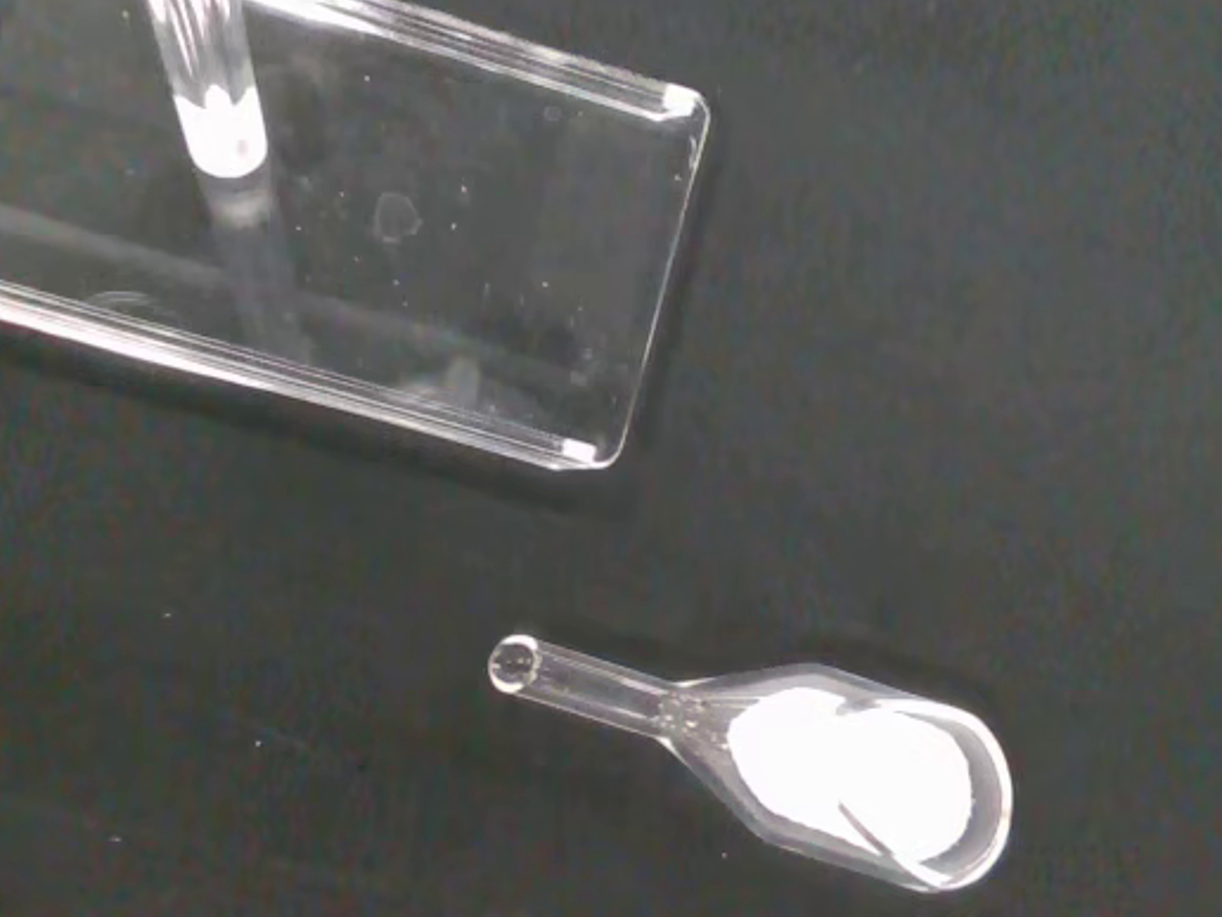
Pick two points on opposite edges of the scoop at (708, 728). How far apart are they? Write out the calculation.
Actual size ~ 10.9 cm
Opposite edges: (488, 660), (1010, 822)
Size in pixels = sqrt((1010 - 488)**2 + (822 - 660)**2) = 547 px
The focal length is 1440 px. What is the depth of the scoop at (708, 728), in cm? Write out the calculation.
Distance from the camera = focal length * actual size / size in pixels = 1440 * 10.9 / 547 = 28.7 cm
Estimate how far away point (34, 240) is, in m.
0.306
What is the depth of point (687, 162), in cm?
34.1
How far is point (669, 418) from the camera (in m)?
0.318
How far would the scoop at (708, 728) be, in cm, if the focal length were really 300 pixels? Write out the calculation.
Distance from the camera = focal length * actual size / size in pixels = 300 * 10.9 / 547 = 6.0 cm
